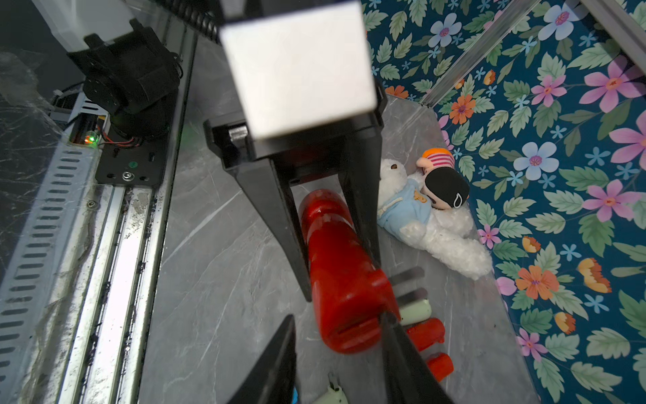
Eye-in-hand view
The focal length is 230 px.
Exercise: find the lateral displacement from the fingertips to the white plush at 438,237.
Roughly 19.1 cm right for the white plush at 438,237.
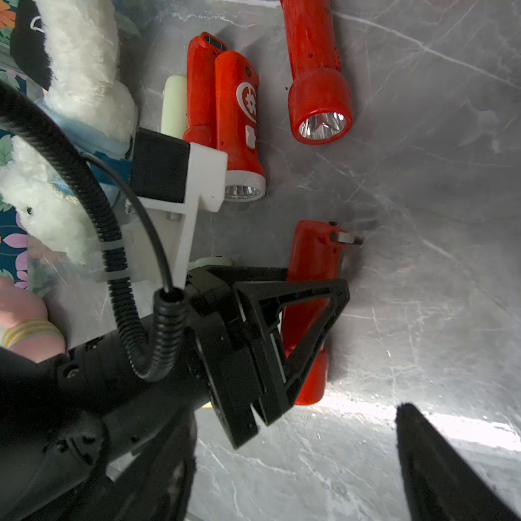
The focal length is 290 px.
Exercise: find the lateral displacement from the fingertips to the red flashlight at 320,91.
Roughly 1.9 cm right for the red flashlight at 320,91.
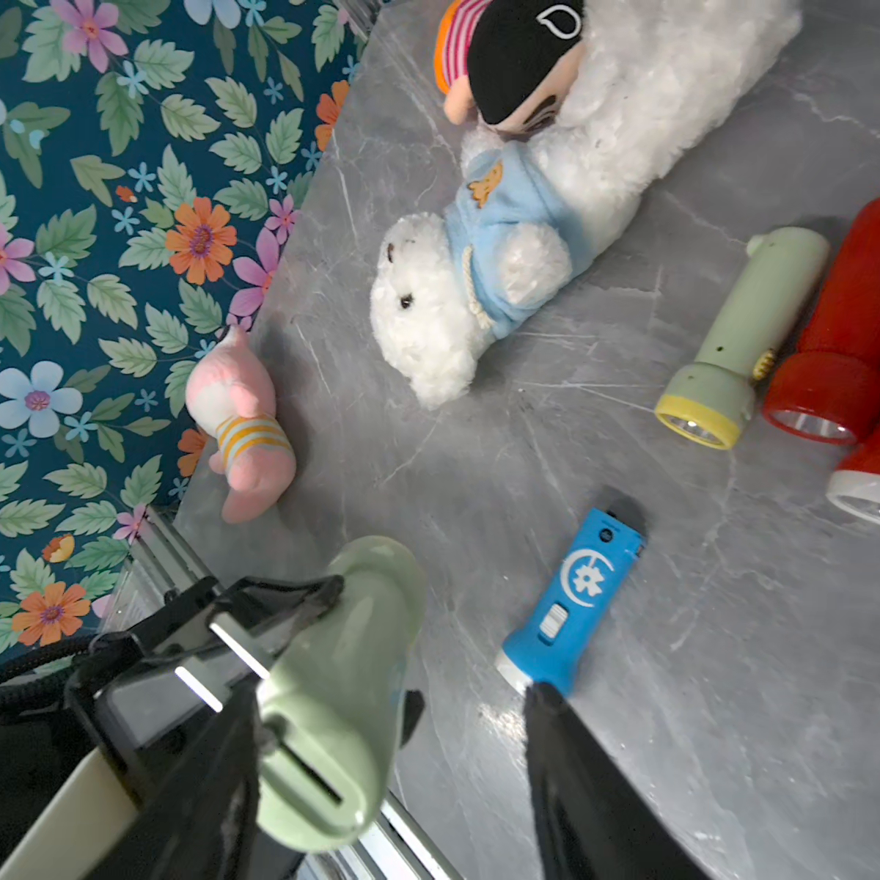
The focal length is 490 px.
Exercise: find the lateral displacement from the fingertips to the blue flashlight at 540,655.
Roughly 9.5 cm right for the blue flashlight at 540,655.
